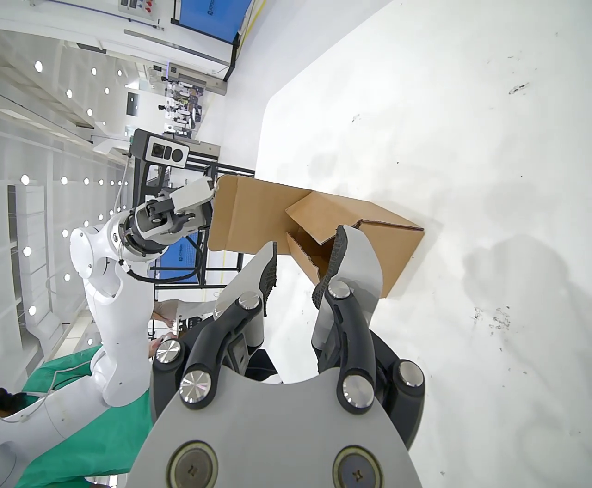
Let me know the depth of the spot at [226, 146]. Roughly is fine. Reply in plain English.
Measured from the camera, the spot at [226, 146] is 363 cm away.
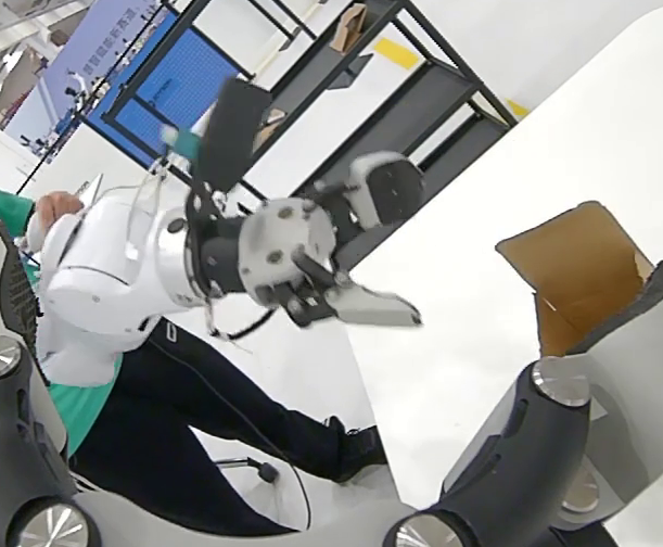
Let me know the depth of the spot at [483, 399]. Roughly is fine. Reply in plain English.
Measured from the camera, the spot at [483, 399] is 57 cm away.
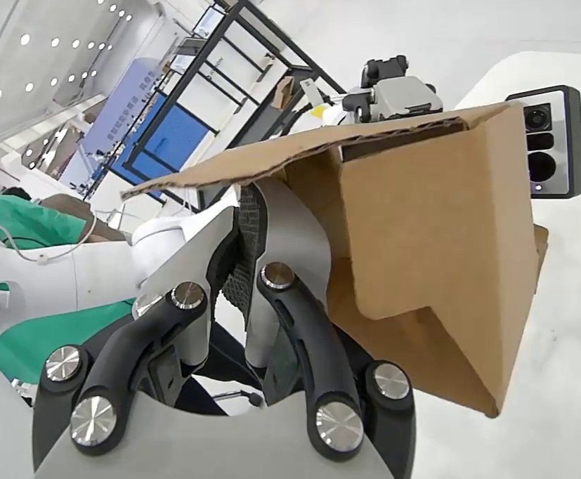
Let me know the depth of the spot at [291, 289]. Roughly is fine. Reply in plain English.
Measured from the camera, the spot at [291, 289] is 9 cm away.
